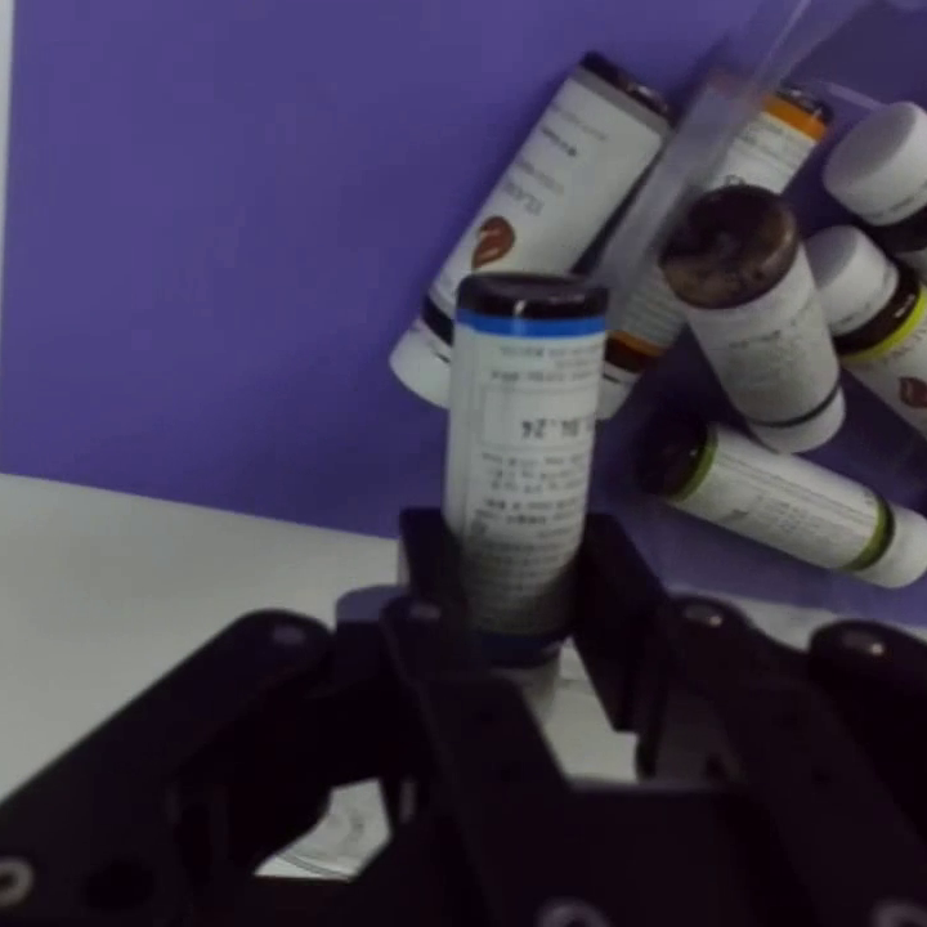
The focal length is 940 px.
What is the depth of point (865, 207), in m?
0.199
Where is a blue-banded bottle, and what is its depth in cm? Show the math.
Position in the image: (525, 443)
Edge pixels: (446, 461), (590, 477)
Size in pixels = √((590 − 446)² + (477 − 461)²) = 145 px
Real size ≈ 2.3 cm
Depth = focal length × real size / size in pixels = 940 × 2.3 / 145 = 14.9 cm
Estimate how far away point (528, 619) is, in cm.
15.8
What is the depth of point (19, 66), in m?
0.198
